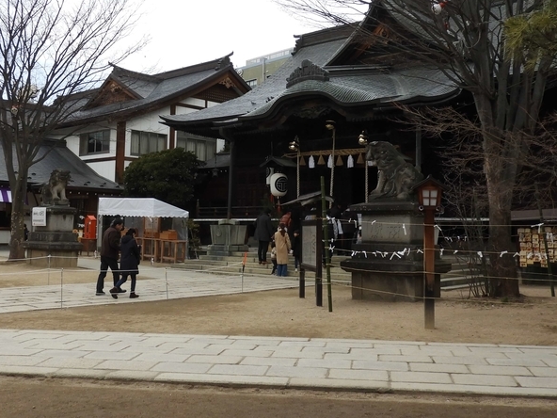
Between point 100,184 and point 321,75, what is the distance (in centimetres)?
1378

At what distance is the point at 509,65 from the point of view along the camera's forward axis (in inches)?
453

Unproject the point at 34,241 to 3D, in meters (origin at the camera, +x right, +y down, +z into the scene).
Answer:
(-7.45, 0.98, 19.51)

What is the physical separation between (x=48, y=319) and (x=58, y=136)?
2663 cm

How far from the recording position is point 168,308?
443 inches

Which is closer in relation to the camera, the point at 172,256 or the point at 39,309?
the point at 39,309

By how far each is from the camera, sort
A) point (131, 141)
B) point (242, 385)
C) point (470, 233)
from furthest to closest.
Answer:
point (131, 141), point (470, 233), point (242, 385)

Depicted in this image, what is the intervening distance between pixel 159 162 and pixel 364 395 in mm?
22340

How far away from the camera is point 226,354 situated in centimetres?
739

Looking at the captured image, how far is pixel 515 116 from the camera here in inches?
471

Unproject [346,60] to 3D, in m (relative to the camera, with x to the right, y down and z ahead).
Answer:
(2.63, -5.73, 24.55)

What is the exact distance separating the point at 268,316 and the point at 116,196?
23.2 meters

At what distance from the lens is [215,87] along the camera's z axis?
3312 centimetres

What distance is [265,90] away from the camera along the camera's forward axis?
26.8 meters

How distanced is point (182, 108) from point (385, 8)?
20467 millimetres

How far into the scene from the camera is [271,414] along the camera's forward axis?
5197 millimetres

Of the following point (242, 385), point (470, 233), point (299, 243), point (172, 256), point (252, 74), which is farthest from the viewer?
point (252, 74)

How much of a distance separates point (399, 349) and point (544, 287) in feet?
28.8

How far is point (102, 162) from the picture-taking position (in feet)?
106

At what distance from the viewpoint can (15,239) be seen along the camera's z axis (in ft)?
63.8

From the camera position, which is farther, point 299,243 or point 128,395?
point 299,243

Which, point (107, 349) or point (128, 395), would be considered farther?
point (107, 349)

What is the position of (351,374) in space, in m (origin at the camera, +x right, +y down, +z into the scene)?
(0.71, 1.61, 6.50)
